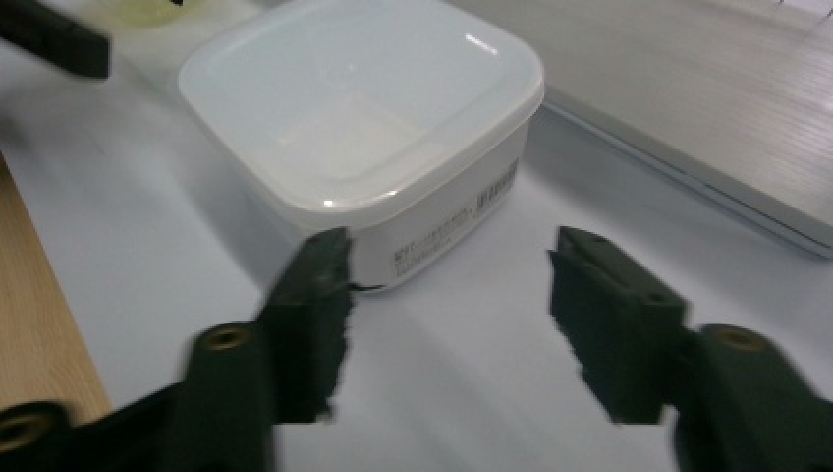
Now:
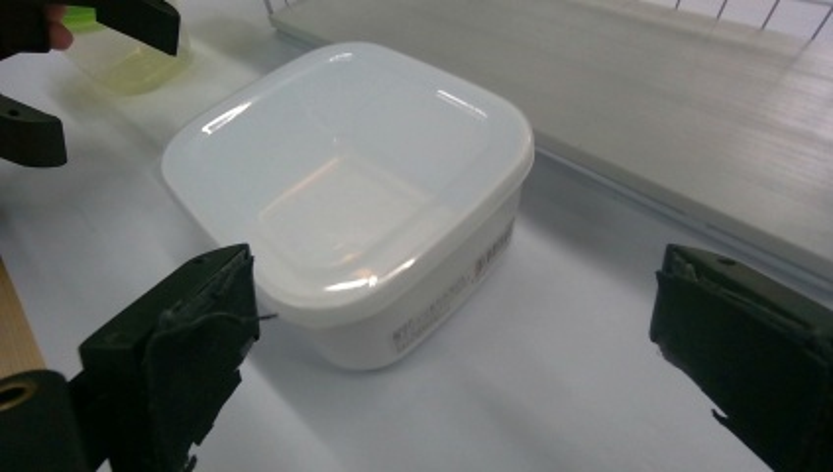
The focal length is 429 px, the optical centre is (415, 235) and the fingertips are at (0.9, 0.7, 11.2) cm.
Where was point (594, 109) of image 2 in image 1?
[605, 68]
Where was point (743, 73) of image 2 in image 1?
[756, 44]
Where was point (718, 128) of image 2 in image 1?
[725, 94]
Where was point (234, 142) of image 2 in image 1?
[250, 67]
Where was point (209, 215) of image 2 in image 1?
[228, 132]
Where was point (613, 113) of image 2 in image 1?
[624, 73]
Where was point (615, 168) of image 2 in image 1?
[621, 124]
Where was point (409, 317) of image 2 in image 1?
[411, 239]
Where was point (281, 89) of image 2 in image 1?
[293, 21]
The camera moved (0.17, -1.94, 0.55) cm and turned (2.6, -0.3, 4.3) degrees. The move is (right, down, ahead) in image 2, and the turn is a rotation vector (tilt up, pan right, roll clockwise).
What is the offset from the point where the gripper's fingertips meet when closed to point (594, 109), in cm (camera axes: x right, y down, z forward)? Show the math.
Match in image 1: (605, 68)
Lens distortion: small
Without the rotation = (605, 68) rotated by (-2.6, 0.3, -4.3) degrees = (592, 76)
Parallax in y = 76 - 109 = -33 px
Pixels from centre = 76 - 235 = -159 px
Depth = (focal length · move down - pixels from centre · move ahead) / parallax = (429 · (-1.94) - (-159) · 0.55) / (-33) = (-832.26 - (-87.45)) / (-33) = -744.81 / (-33) = 22.6 cm
Right of the camera = (x - centre x) · depth / focal length = (594 - 415) · 22.6 / 429 = 9.4 cm
Down from the camera = (y - centre y) · depth / focal length = (109 - 235) · 22.6 / 429 = -6.6 cm
From the fingertips = (right, down, depth) - fingertips = (9.4, -6.6, 22.6) - (0.9, 0.7, 11.2) = (8.5, -7.3, 11.4) cm
Would closing now pinch that exact spot? no
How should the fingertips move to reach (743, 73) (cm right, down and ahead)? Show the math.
Match in image 1: (756, 44)
Lens distortion: small
Without the rotation = (756, 44) rotated by (-2.6, 0.3, -4.3) degrees = (738, 42)
Parallax in y = 42 - 73 = -31 px
Pixels from centre = 42 - 235 = -193 px
Depth = (focal length · move down - pixels from centre · move ahead) / parallax = (429 · (-1.94) - (-193) · 0.55) / (-31) = (-832.26 - (-106.15)) / (-31) = -726.11 / (-31) = 23.4 cm
Right of the camera ≈ 18.1 cm
Down from the camera ≈ -8.9 cm
From the fingertips = (right, down, depth) - fingertips = (18.1, -8.9, 23.4) - (0.9, 0.7, 11.2) = (17.2, -9.6, 12.2) cm
Would closing now pinch that exact spot? no
